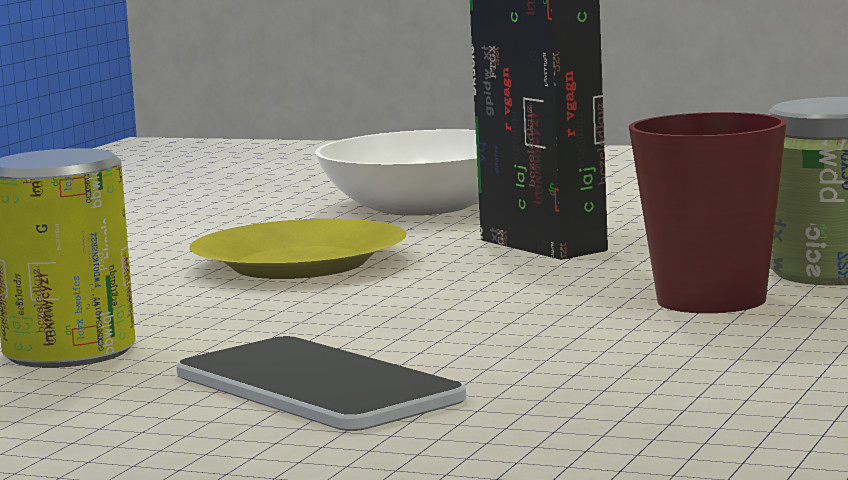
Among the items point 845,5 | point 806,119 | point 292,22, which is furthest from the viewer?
point 292,22

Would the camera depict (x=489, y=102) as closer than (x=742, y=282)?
No

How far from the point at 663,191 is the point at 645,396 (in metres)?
0.183

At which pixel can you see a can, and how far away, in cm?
[64, 259], 114.4 cm

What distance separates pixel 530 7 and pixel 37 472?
0.515 m

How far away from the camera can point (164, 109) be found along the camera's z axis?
519.6cm

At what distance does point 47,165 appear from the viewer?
1146 millimetres

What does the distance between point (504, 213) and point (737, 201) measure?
25.5 centimetres

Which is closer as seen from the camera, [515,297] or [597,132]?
[515,297]

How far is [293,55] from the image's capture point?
4953 mm

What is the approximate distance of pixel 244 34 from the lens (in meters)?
5.019

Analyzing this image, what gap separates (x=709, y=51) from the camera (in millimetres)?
4378

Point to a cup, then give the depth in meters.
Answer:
(709, 206), 1.184 meters

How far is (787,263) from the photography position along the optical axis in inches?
49.79

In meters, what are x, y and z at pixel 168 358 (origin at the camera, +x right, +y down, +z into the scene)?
(-0.140, 0.065, 1.167)

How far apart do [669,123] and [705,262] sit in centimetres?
10.0

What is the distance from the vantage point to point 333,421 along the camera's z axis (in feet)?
3.333

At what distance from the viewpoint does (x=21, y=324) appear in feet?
3.791

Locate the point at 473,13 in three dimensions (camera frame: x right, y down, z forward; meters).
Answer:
(0.033, -0.149, 1.404)
